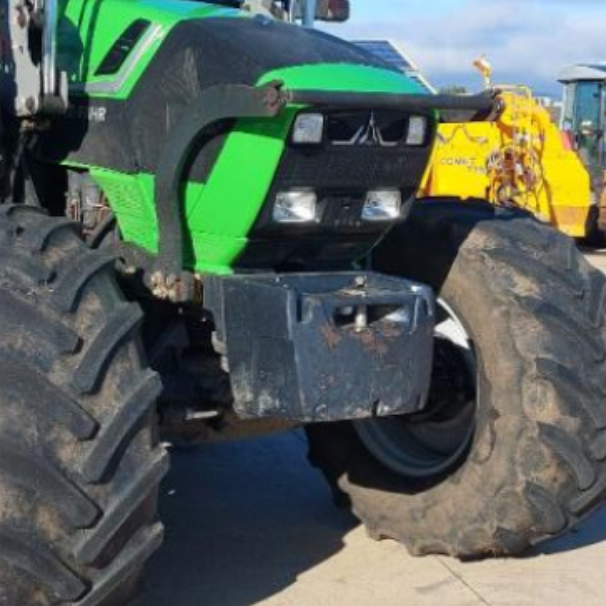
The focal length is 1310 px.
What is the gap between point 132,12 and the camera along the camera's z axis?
384cm

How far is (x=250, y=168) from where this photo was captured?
11.2ft

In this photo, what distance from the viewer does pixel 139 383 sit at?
3139 millimetres

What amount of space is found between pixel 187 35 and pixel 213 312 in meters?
0.78

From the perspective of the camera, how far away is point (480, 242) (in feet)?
13.8

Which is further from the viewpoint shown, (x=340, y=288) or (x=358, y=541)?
(x=358, y=541)

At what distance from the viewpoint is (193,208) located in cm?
357

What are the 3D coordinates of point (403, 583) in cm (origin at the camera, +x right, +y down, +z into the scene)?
(31, 87, 428)

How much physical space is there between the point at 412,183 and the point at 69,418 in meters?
1.28

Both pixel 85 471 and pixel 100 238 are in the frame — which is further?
pixel 100 238

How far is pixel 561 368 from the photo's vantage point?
3.99 meters

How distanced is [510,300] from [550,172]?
1119 centimetres

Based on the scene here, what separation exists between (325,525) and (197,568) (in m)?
0.69

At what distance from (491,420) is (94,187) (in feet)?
4.60

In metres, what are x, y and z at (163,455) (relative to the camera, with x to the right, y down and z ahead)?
(-0.34, 0.36, 3.18)

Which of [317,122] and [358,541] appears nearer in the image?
[317,122]

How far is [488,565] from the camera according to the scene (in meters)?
4.45

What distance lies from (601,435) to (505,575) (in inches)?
25.4

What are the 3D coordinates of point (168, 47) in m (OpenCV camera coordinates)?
(-0.37, -0.72, 3.61)

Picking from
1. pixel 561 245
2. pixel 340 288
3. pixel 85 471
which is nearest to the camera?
pixel 85 471

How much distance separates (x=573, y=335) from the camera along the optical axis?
4.05 m

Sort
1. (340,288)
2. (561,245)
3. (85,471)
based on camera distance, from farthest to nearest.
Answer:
(561,245) → (340,288) → (85,471)

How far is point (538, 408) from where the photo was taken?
399 centimetres
